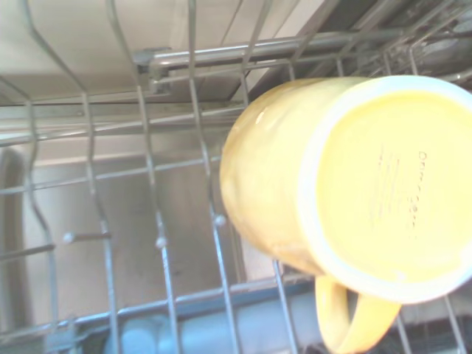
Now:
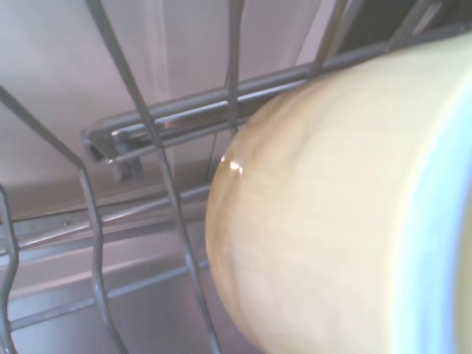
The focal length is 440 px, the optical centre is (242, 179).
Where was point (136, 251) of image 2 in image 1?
[136, 147]
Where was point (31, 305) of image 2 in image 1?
[48, 177]
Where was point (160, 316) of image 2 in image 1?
[150, 201]
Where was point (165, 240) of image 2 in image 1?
[161, 142]
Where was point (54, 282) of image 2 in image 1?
[68, 161]
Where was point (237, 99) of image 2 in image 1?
[249, 55]
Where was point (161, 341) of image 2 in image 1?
[149, 220]
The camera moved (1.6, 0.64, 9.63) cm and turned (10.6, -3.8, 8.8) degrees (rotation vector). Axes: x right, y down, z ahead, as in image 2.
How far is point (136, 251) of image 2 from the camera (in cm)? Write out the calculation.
Same point in image 1: (136, 147)
Lens distortion: small
Corrected for the turn = (136, 147) rotated by (-10.6, 3.8, -8.8) degrees = (168, 243)
Shift in x = 168 - 136 = 32 px
Pixels from centre = 168 - 242 = -74 px
Depth = (focal length * move right - pixels from centre * move ahead) / shift = (440 * 1.6 - (-74) * 9.63) / 32 = (704 - (-712.62)) / 32 = 1416.62 / 32 = 44.3 cm
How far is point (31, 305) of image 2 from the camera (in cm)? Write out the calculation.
Same point in image 1: (48, 177)
Lens distortion: small
Corrected for the turn = (48, 177) rotated by (-10.6, 3.8, -8.8) degrees = (86, 286)
Shift in x = 86 - 31 = 55 px
Pixels from centre = 86 - 242 = -156 px
Depth = (focal length * move right - pixels from centre * move ahead) / shift = (440 * 1.6 - (-156) * 9.63) / 55 = (704 - (-1502.28)) / 55 = 2206.28 / 55 = 40.1 cm
